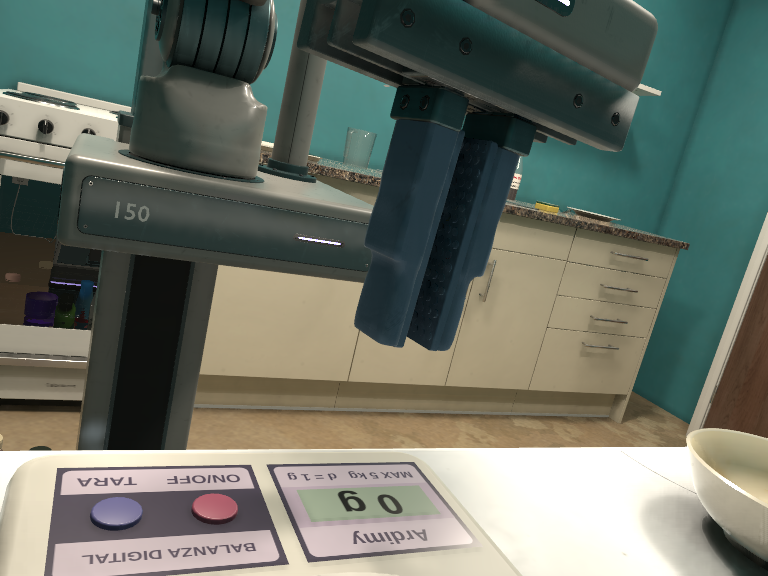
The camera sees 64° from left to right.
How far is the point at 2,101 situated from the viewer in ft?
5.236

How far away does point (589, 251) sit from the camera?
8.424 ft

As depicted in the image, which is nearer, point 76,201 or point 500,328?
point 76,201

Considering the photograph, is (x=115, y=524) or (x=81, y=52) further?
(x=81, y=52)

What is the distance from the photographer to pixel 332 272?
715 millimetres

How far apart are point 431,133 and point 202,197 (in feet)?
1.595

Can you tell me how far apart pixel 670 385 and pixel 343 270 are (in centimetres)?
309.8

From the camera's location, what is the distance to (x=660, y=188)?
11.196ft

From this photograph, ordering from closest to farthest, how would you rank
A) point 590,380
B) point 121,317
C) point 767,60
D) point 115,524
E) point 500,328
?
point 115,524, point 121,317, point 500,328, point 590,380, point 767,60

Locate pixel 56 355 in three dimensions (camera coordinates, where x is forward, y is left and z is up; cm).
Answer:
(183.6, 98.0, -20.2)

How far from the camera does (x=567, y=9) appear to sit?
0.186 metres

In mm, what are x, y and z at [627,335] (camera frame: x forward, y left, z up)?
(2807, -1114, -217)

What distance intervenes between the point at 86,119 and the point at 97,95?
1.969ft

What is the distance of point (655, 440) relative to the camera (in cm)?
285.4

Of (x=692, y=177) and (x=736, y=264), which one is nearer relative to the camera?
(x=736, y=264)

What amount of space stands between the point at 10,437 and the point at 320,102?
1.630 meters

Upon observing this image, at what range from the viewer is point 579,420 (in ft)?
9.446

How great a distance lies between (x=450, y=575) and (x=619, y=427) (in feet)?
9.776

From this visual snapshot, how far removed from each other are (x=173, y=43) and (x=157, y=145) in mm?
111

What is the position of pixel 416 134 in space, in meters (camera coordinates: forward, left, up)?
(0.195, -0.010, 0.049)

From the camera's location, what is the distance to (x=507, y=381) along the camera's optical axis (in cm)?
259.7

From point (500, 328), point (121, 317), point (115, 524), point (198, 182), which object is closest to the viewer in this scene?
point (115, 524)

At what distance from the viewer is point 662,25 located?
3.095 m
